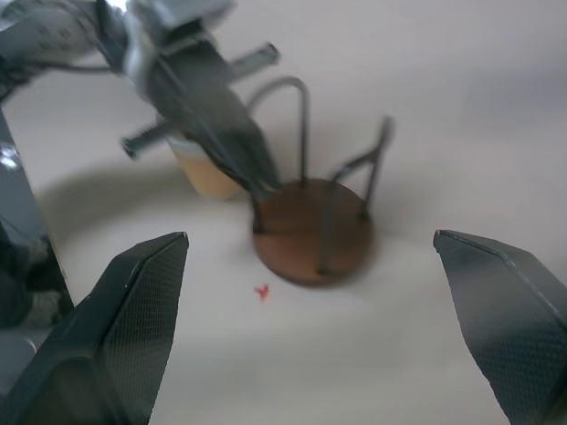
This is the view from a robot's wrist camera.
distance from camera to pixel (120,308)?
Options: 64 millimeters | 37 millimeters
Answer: 64 millimeters
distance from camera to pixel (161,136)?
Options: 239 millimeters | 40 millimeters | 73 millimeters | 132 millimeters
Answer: 239 millimeters
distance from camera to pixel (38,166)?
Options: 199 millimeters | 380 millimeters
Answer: 380 millimeters
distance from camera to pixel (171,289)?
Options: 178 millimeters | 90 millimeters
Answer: 90 millimeters
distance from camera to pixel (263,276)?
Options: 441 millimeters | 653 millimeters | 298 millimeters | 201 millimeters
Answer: 298 millimeters
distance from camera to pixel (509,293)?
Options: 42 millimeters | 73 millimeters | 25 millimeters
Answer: 73 millimeters
